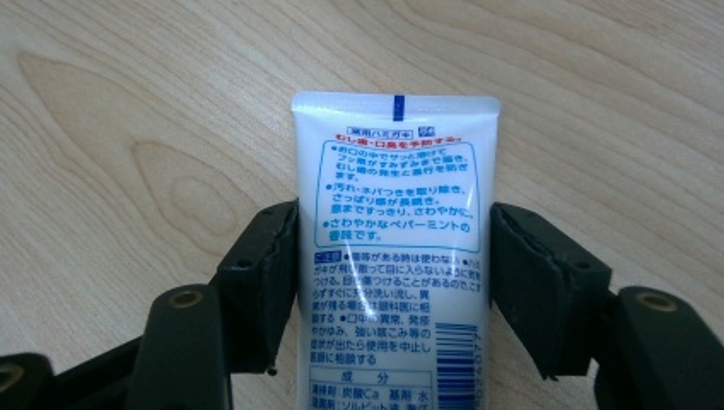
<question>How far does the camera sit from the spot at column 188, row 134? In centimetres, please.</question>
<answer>It's about 12.0 centimetres away.</answer>
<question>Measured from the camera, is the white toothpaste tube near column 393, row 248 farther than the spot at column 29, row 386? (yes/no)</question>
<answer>Yes.</answer>
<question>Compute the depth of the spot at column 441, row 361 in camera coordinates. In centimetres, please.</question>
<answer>I'd estimate 7.7 centimetres.</answer>
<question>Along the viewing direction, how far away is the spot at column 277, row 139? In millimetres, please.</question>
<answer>Roughly 118 millimetres.</answer>
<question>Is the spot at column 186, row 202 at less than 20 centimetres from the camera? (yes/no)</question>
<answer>Yes.</answer>
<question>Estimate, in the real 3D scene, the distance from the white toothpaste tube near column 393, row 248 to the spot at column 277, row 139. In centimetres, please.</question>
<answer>Around 6.2 centimetres, point to point.</answer>
